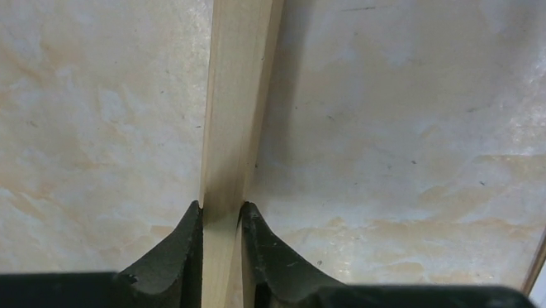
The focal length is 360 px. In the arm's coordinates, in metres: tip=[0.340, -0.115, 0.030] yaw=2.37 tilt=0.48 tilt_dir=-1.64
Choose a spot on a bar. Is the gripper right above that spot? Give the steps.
Bar: at (245, 66)
Spot straight below the gripper: (229, 204)
Gap right in the image ≈ 0.006 m
Gap up in the image ≈ 0.059 m
Image right, in the arm's axes = (cos(yaw), sin(yaw)) = (cos(2.37), sin(2.37)) = (-0.717, 0.697)
Image up, in the arm's axes = (-sin(yaw), cos(yaw)) = (-0.697, -0.717)
Move = gap right · image right + gap up · image up = 0.006 · (-0.717, 0.697) + 0.059 · (-0.697, -0.717) = (-0.045, -0.038) m
New position = tip + move = (0.340, -0.115) + (-0.045, -0.038) = (0.295, -0.153) m
Length of the move = √((-0.045)² + (-0.038)²) = 0.059 m
Lined up (within 0.02 m)? 0.059 ≥ 0.02, so no
